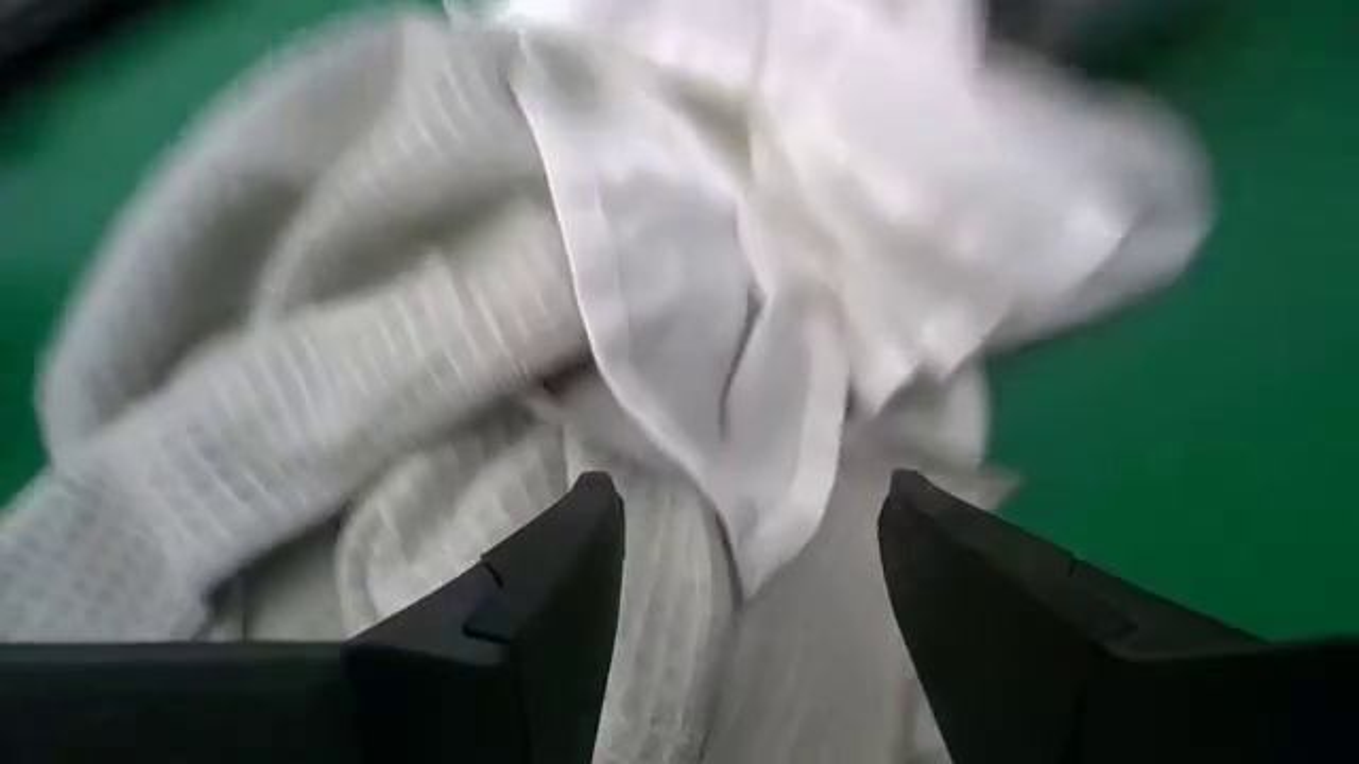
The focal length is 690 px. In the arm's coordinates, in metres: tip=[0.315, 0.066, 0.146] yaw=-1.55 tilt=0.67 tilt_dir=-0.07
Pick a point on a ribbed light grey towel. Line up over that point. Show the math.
Ribbed light grey towel: pixel (317, 427)
Going straight down, the gripper lands at: (707, 549)
Gap right in the image ≈ -0.106 m
Gap up in the image ≈ 0.033 m
Image right, in the arm's axes = (cos(yaw), sin(yaw)) = (cos(-1.55), sin(-1.55)) = (0.021, -1.000)
Image up, in the arm's axes = (-sin(yaw), cos(yaw)) = (1.000, 0.021)
Move = gap right × image right + gap up × image up = -0.106 × (0.021, -1.000) + 0.033 × (1.000, 0.021) = (0.031, 0.107) m
Goal = tip + move = (0.315, 0.066) + (0.031, 0.107) = (0.346, 0.173) m
Distance to move = √(0.031² + 0.107²) = 0.111 m
Lined up before the move (within 0.02 m)? 0.111 ≥ 0.02, so no
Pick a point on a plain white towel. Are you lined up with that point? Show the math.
Plain white towel: pixel (850, 170)
Going straight down, the gripper lands at: (707, 549)
Gap right in the image ≈ 0.044 m
Gap up in the image ≈ 0.110 m
Image right, in the arm's axes = (cos(yaw), sin(yaw)) = (cos(-1.55), sin(-1.55)) = (0.021, -1.000)
Image up, in the arm's axes = (-sin(yaw), cos(yaw)) = (1.000, 0.021)
Move = gap right × image right + gap up × image up = 0.044 × (0.021, -1.000) + 0.110 × (1.000, 0.021) = (0.111, -0.042) m
Goal = tip + move = (0.315, 0.066) + (0.111, -0.042) = (0.426, 0.024) m
Distance to move = √(0.111² + (-0.042)²) = 0.119 m
Lined up (within 0.02 m)? 0.119 ≥ 0.02, so no
